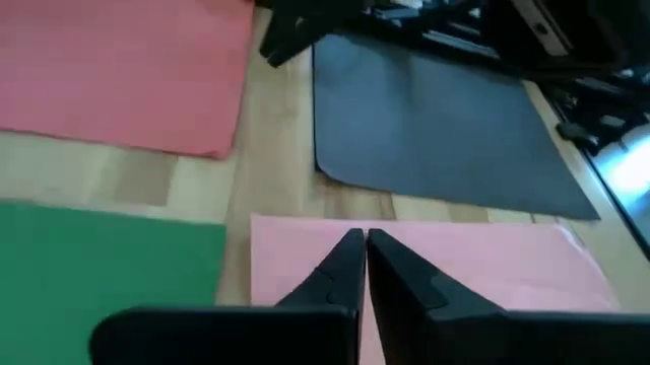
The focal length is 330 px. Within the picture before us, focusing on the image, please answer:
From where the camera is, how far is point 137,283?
0.18 metres

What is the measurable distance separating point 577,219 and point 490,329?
1.340 feet

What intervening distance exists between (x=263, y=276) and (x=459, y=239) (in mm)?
170

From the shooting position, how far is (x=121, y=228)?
0.644ft

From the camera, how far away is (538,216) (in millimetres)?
337

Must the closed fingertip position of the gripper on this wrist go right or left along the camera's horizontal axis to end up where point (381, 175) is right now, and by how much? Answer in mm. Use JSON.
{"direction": "right", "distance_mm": 38}

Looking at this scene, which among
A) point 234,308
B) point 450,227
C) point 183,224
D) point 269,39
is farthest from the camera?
point 450,227

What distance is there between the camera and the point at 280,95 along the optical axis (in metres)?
0.31

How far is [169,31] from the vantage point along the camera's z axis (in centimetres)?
30.9

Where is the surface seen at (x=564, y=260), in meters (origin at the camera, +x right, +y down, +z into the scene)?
(0.225, 0.070, 0.310)

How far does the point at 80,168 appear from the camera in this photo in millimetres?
210

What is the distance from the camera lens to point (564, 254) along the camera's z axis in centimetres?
31.5

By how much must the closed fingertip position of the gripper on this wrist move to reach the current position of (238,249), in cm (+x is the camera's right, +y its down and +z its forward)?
(-6.8, 2.2, 10.3)

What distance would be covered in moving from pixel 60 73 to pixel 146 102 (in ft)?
0.21

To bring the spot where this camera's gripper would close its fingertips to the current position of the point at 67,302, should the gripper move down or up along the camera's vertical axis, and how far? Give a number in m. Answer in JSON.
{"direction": "down", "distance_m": 0.041}

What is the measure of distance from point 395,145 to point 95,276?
0.26 m

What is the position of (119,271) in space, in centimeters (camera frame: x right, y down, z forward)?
(-11.7, 4.8, 18.3)

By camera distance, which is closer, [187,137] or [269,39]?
[269,39]

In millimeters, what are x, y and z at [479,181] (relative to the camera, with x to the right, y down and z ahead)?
(156, -4, 336)

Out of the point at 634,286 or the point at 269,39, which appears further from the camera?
the point at 634,286

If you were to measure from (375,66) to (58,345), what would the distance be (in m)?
0.38

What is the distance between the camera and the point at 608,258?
333 millimetres

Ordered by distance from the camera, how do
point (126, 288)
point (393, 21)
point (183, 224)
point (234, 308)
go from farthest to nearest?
point (393, 21) > point (183, 224) > point (126, 288) > point (234, 308)

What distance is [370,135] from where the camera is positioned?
0.32 meters

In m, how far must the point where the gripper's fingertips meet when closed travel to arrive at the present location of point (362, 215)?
0.15

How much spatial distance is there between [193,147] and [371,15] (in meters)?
0.28
